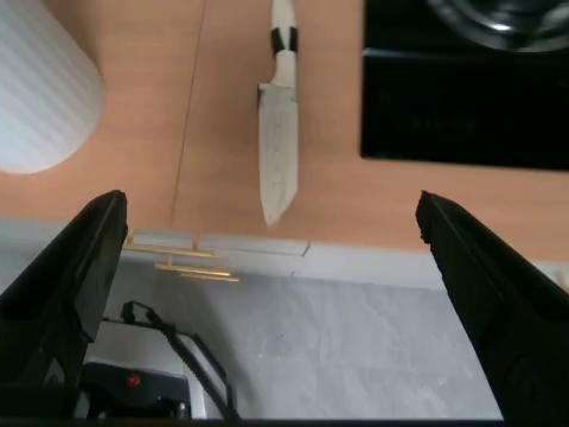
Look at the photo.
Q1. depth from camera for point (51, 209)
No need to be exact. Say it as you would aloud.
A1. forty centimetres

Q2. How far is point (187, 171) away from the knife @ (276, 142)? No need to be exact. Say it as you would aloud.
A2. ten centimetres

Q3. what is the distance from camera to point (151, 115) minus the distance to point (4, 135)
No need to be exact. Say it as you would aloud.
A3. ten centimetres

